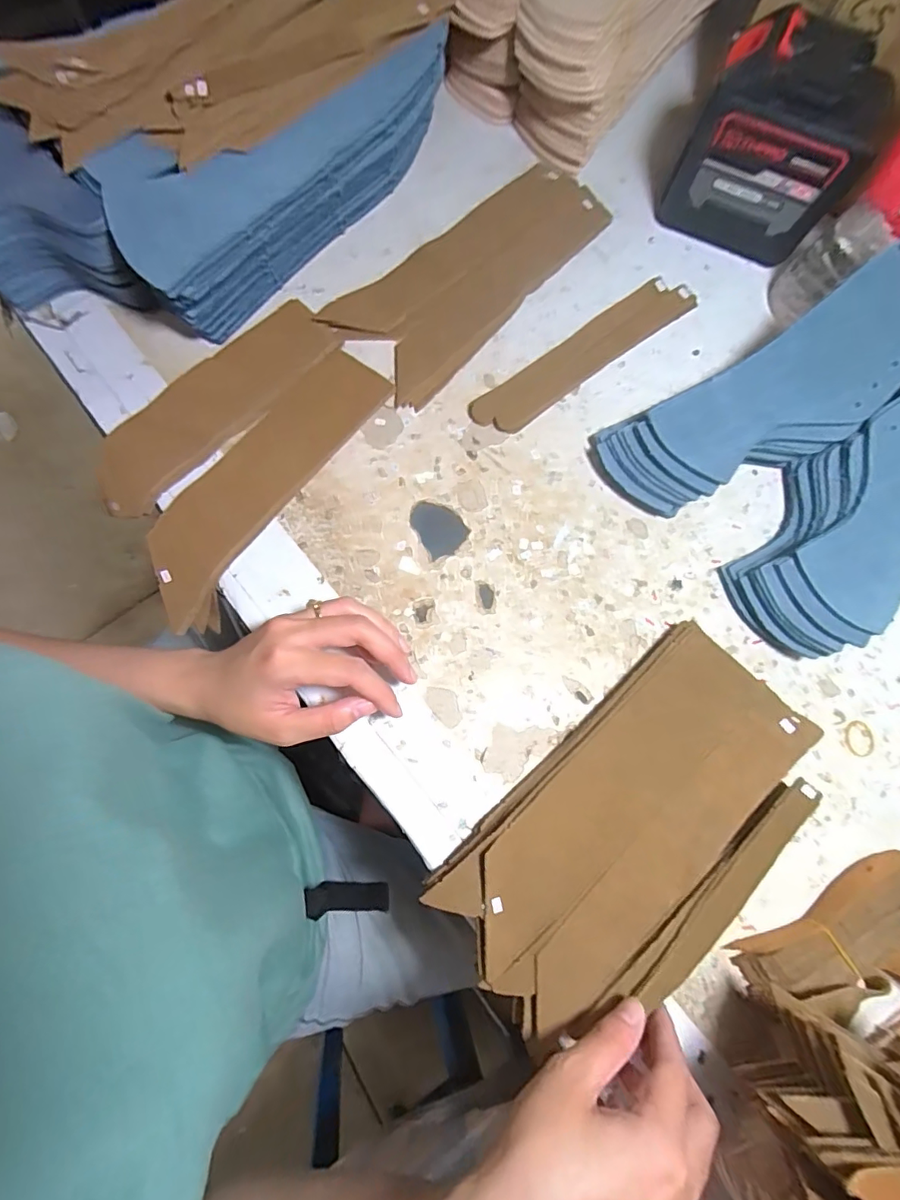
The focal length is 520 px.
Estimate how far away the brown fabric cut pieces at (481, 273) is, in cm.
40.7
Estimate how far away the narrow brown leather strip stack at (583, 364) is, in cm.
39.6
